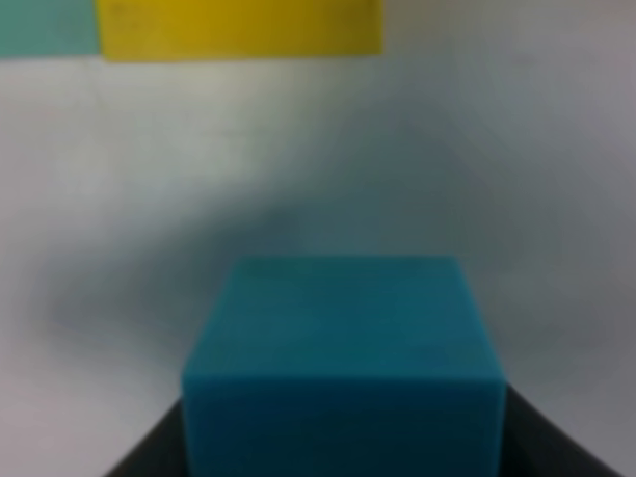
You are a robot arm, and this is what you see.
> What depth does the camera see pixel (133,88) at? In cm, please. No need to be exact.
Maybe 15 cm.
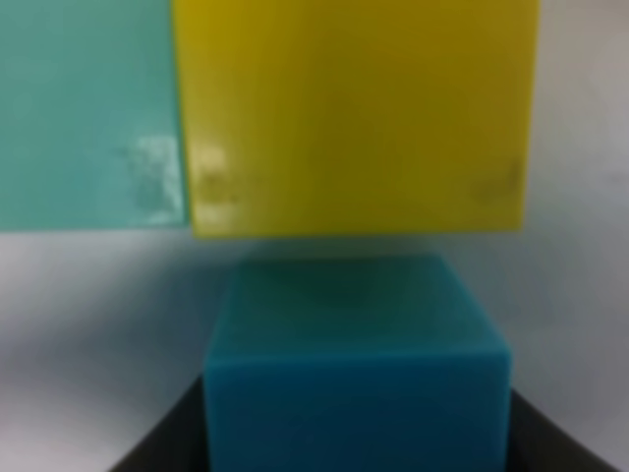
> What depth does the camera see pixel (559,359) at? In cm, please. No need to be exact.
Maybe 14 cm.
